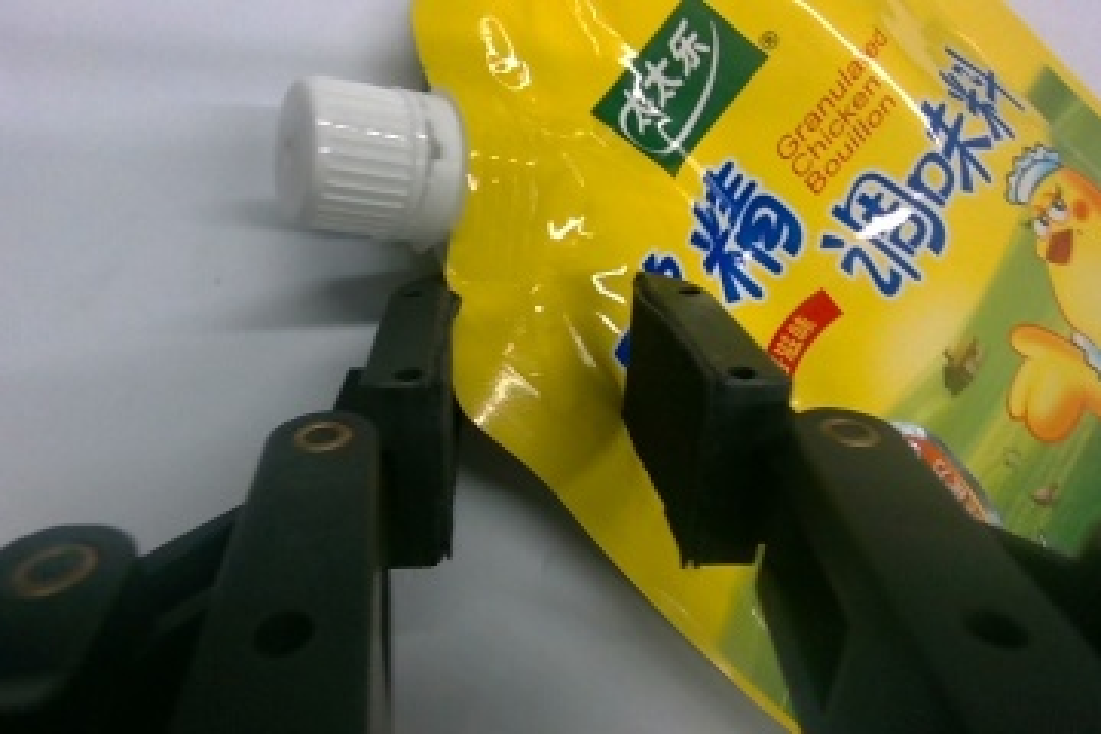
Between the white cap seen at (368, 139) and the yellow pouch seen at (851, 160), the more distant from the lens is the yellow pouch.
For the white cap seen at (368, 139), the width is 2.4 cm.
